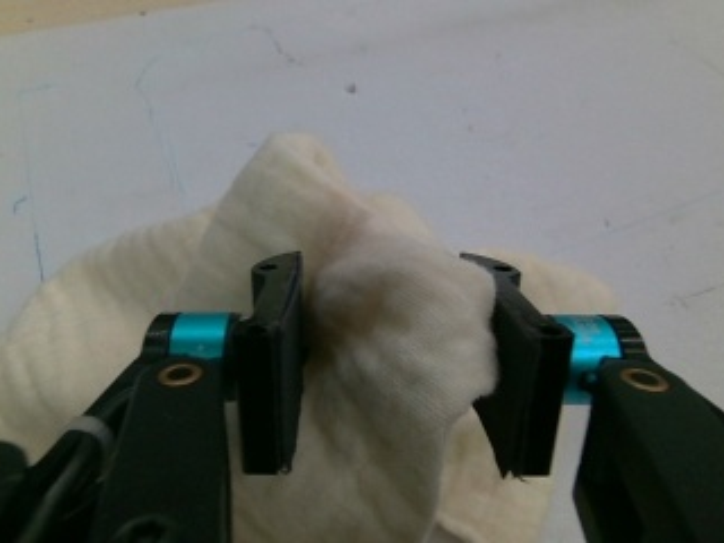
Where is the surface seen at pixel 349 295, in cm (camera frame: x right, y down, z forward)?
(-0.3, 0.5, 9.6)

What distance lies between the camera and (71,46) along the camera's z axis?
0.232m

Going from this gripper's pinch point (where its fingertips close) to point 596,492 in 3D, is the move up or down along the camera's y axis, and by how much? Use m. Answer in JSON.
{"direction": "down", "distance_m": 0.024}

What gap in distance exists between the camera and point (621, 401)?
67 millimetres

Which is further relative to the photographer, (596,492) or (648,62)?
(648,62)

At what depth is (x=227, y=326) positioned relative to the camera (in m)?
0.079

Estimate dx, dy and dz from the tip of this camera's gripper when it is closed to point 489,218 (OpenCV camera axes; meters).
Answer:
(0.048, -0.029, 0.085)

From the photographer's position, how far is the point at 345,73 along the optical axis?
0.240 meters

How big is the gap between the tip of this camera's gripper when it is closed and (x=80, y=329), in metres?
0.094

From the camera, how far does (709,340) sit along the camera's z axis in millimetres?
178

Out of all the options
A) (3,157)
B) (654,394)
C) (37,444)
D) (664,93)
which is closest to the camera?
(654,394)

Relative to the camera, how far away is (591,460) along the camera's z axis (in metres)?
0.074

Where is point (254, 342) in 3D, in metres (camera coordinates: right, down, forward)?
(-0.016, 0.011, 0.074)

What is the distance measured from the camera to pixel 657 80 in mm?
262

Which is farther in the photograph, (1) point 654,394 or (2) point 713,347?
(2) point 713,347

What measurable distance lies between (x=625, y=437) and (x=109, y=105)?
9.05 inches

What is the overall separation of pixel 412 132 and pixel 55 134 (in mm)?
154

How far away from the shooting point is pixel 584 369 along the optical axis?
8.0 centimetres

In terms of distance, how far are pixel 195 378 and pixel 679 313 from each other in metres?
0.179

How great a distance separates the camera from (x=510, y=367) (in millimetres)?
84

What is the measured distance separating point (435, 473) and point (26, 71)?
0.253 metres

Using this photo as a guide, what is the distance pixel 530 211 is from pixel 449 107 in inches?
2.63

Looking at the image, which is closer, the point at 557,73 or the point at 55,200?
the point at 55,200

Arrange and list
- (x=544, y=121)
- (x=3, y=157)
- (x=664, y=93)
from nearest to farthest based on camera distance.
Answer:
(x=3, y=157)
(x=544, y=121)
(x=664, y=93)

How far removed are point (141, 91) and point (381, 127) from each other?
0.112m

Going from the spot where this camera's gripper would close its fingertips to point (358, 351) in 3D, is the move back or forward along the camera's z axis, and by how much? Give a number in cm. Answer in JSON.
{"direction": "back", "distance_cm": 2.1}

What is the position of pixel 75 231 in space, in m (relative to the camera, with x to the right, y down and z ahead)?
(-0.106, -0.015, 0.175)
